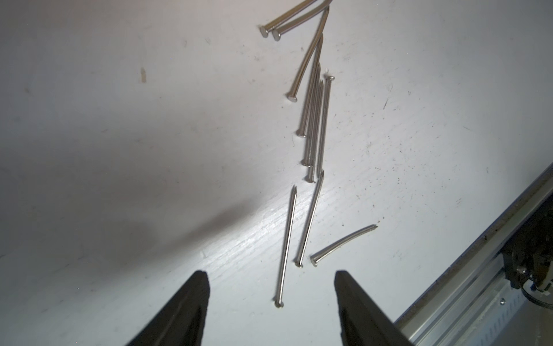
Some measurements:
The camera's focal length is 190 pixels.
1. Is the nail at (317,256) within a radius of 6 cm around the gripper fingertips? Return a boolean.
False
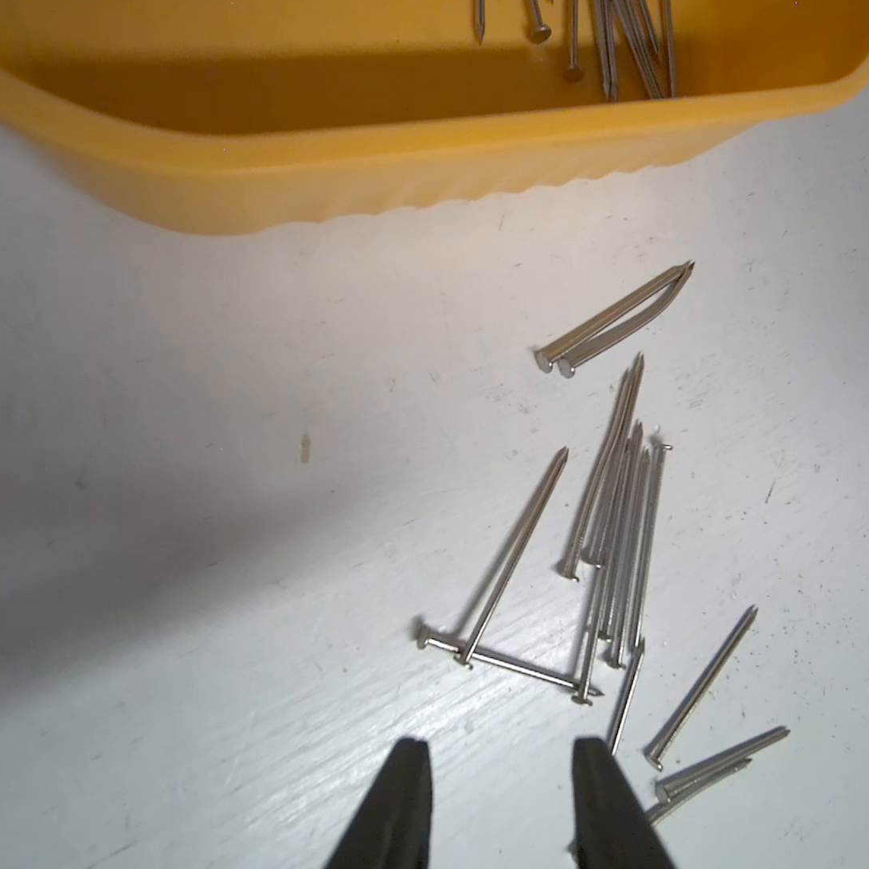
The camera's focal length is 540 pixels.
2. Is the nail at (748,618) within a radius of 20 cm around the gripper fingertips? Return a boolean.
True
